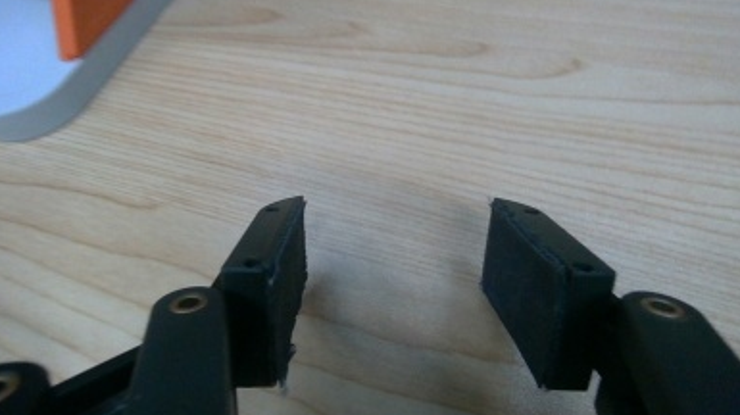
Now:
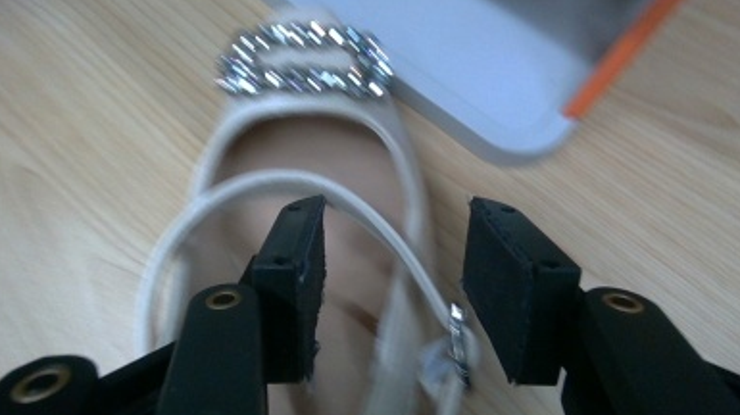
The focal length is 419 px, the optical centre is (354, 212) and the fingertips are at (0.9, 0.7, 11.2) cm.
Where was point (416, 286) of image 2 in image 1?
out of view
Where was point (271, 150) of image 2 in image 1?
out of view
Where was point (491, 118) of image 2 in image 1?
out of view
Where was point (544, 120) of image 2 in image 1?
[45, 71]
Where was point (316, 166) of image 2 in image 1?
out of view
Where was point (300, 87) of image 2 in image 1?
out of view
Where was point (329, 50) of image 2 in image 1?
out of view
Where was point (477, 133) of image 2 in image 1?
out of view
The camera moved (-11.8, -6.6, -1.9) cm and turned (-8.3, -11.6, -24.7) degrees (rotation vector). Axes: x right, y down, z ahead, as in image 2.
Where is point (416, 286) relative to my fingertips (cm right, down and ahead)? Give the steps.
Same point in image 1: out of view, so can't triangulate
Depth by eye ≈ 14.9 cm
Right of the camera = (x - centre x) · depth / focal length = (416 - 354) · 14.9 / 419 = 2.2 cm
Down from the camera = (y - centre y) · depth / focal length = (286 - 212) · 14.9 / 419 = 2.6 cm
Offset = (right, down, depth) - fingertips = (2.2, 2.6, 14.9) - (0.9, 0.7, 11.2) = (1.3, 1.9, 3.7) cm
Would the fingertips close on that exact spot? no
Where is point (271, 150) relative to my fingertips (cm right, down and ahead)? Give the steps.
Same point in image 1: out of view, so can't triangulate
Depth by eye ≈ 16.5 cm
Right of the camera = (x - centre x) · depth / focal length = (271 - 354) · 16.5 / 419 = -3.3 cm
Down from the camera = (y - centre y) · depth / focal length = (150 - 212) · 16.5 / 419 = -2.4 cm
Offset = (right, down, depth) - fingertips = (-3.3, -2.4, 16.5) - (0.9, 0.7, 11.2) = (-4.2, -3.1, 5.3) cm
Would the fingertips close on that exact spot? no
